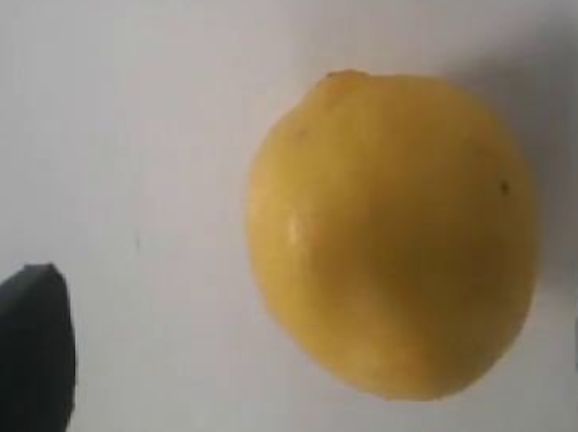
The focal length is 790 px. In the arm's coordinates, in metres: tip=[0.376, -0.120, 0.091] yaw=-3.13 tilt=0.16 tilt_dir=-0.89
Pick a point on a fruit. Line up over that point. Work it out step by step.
Fruit: pixel (394, 236)
Going straight down, the gripper lands at: (335, 269)
Gap right in the picture ≈ 0.010 m
Gap up in the picture ≈ 0.007 m
Picture right, in the arm's axes = (cos(yaw), sin(yaw)) = (cos(-3.13), sin(-3.13)) = (-1.000, -0.012)
Picture up, in the arm's axes = (-sin(yaw), cos(yaw)) = (0.012, -1.000)
Move = gap right × picture right + gap up × picture up = 0.010 × (-1.000, -0.012) + 0.007 × (0.012, -1.000) = (-0.010, -0.007) m
Goal = tip + move = (0.376, -0.120) + (-0.010, -0.007) = (0.366, -0.127) m
Distance to move = √((-0.010)² + (-0.007)²) = 0.012 m
Lined up before moving (within 0.02 m)? 0.012 < 0.02, so yes
